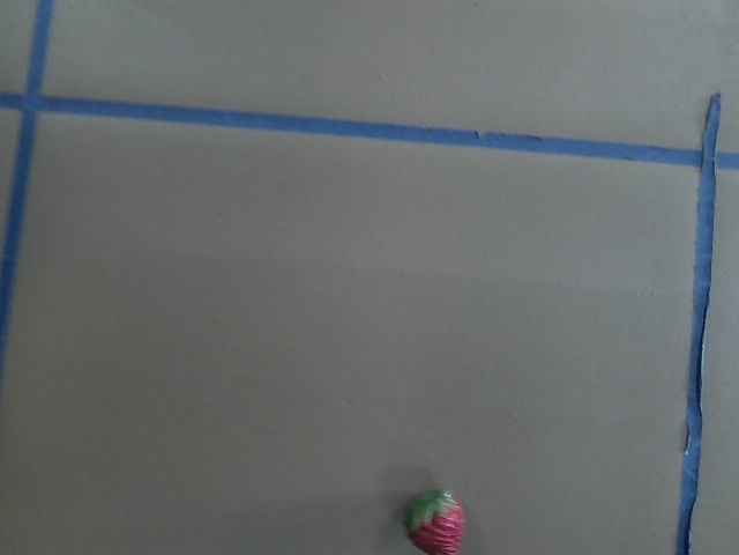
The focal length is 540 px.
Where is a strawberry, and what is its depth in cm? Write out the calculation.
Location: (434, 515)
Endpoints: (405, 522), (463, 522)
Apparent size = 463 - 405 = 58 px
Physical size ≈ 3.0 cm
Distance = focal length · physical size / apparent size = 540 · 3.0 / 58 = 27.9 cm
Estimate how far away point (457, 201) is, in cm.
31.2
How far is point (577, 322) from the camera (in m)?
0.308
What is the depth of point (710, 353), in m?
0.306
